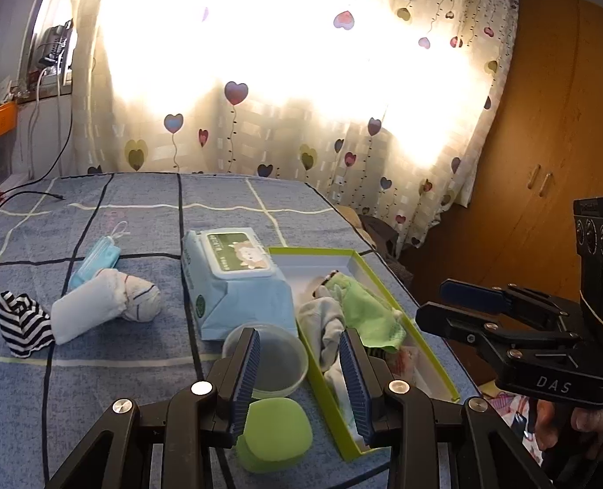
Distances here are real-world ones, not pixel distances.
direct distance the point at (238, 445)–the point at (388, 384):
5 inches.
distance to the point at (408, 263) minus distance to the point at (358, 151):
12 inches.
the point at (388, 384) range from camera:
3 inches.
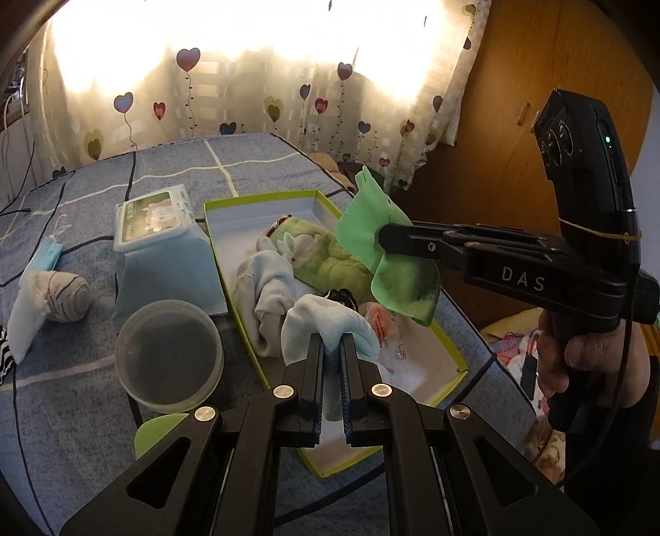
direct distance the point at (485, 256)–the point at (245, 165):
17 inches.
distance to the point at (492, 200) minus distance to the point at (324, 177):
14 inches.
the point at (245, 165) range from camera:
16 inches.
